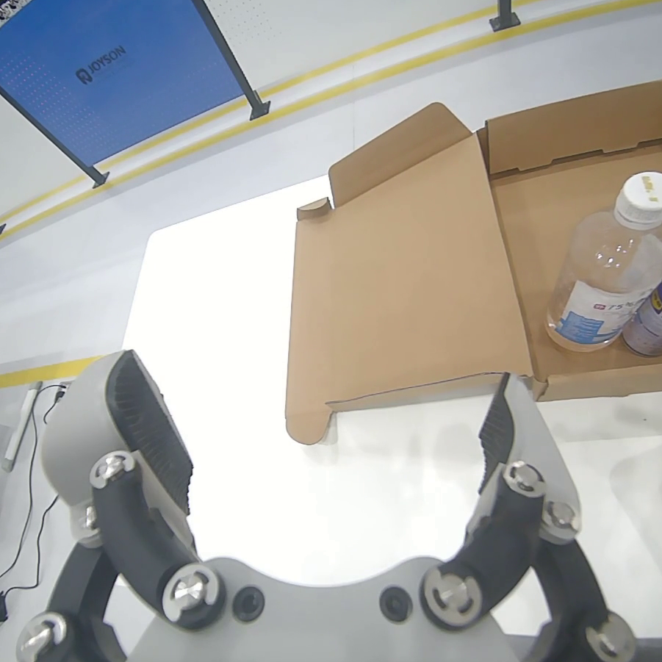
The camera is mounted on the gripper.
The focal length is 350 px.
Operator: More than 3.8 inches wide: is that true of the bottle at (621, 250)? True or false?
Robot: False
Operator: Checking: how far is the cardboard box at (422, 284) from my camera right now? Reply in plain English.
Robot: The distance between the camera and the cardboard box at (422, 284) comes out to 15.1 inches.
